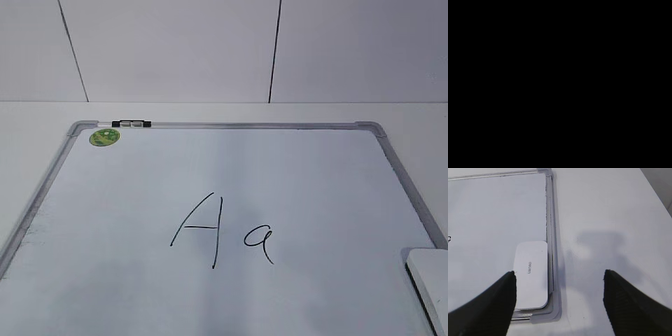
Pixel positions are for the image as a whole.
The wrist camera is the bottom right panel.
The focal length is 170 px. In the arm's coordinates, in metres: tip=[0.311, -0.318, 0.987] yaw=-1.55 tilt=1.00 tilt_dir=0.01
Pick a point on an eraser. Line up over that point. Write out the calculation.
Eraser: at (531, 273)
Spot straight below the gripper: (555, 325)
Gap right in the picture ≈ -0.042 m
Gap up in the picture ≈ 0.078 m
Picture right, in the arm's axes = (cos(yaw), sin(yaw)) = (cos(-1.55), sin(-1.55)) = (0.021, -1.000)
Picture up, in the arm's axes = (-sin(yaw), cos(yaw)) = (1.000, 0.021)
Move = gap right × picture right + gap up × picture up = -0.042 × (0.021, -1.000) + 0.078 × (1.000, 0.021) = (0.077, 0.044) m
New position = tip + move = (0.311, -0.318) + (0.077, 0.044) = (0.388, -0.274) m
Length of the move = √(0.077² + 0.044²) = 0.089 m
Lined up to begin with (within 0.02 m)? 0.089 ≥ 0.02, so no
